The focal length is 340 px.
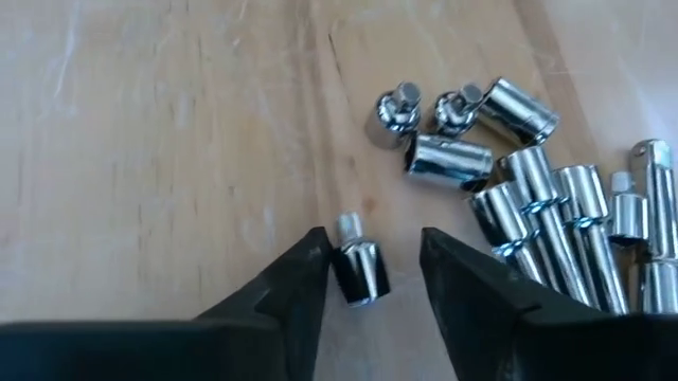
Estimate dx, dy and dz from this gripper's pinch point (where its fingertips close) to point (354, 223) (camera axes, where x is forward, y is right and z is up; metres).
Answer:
(0.002, -0.005, 0.007)

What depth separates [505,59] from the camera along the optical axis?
5.66 inches

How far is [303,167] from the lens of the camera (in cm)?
11.6

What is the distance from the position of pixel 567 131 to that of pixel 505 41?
0.151 ft

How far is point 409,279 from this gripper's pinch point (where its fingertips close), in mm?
17

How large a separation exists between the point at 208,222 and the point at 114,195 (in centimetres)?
2.9

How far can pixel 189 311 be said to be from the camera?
3.86 inches

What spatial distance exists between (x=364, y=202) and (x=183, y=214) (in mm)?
57

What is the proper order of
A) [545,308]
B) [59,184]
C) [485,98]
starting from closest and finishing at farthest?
[545,308]
[59,184]
[485,98]

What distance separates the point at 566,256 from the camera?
0.361 ft

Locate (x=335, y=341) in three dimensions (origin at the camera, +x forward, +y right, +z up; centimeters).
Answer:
(10.2, -0.1, -4.5)

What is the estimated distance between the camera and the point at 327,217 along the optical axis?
11.3cm

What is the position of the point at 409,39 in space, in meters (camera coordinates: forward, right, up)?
(0.139, 0.029, 0.060)

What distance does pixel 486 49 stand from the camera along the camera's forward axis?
14.4 cm

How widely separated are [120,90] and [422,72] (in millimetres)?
109

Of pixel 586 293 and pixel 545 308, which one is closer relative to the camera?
pixel 545 308

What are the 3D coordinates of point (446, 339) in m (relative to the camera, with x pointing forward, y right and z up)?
(0.087, 0.028, -0.038)

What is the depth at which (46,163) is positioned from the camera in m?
0.104

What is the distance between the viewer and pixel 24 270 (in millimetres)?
95

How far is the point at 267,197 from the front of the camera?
0.365ft

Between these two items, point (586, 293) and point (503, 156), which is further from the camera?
point (503, 156)

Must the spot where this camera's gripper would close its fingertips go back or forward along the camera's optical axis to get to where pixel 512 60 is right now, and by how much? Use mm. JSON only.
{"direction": "forward", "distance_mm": 35}

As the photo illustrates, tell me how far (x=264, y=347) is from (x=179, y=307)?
0.059m

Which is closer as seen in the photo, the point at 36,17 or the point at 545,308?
the point at 545,308

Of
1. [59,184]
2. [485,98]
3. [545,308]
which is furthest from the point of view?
[485,98]

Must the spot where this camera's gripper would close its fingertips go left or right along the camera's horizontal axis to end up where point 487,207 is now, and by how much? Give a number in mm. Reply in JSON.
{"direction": "right", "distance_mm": 38}

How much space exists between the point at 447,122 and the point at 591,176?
0.053 m
